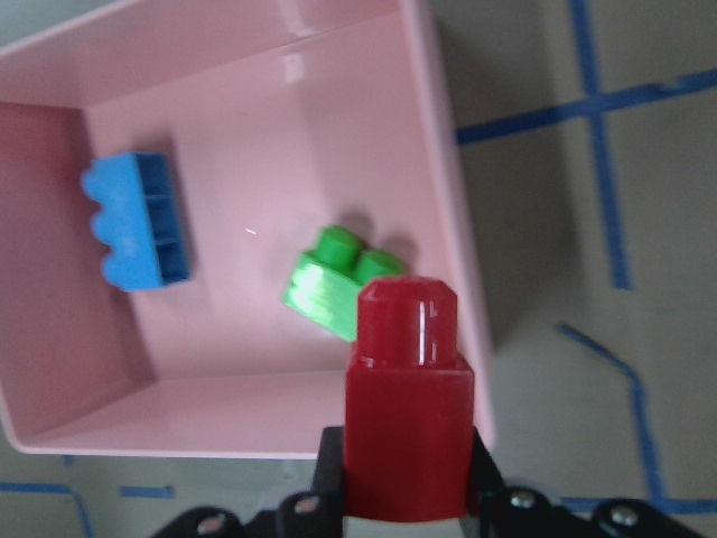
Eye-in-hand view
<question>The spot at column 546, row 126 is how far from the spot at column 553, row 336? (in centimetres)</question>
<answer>12.5</answer>
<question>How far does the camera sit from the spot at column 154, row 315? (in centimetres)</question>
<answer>41.6</answer>
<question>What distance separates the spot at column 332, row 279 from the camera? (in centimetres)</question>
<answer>32.0</answer>
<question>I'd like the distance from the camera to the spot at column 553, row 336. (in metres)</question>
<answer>0.318</answer>
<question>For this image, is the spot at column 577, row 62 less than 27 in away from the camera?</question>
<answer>yep</answer>
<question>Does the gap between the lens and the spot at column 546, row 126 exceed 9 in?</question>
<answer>yep</answer>
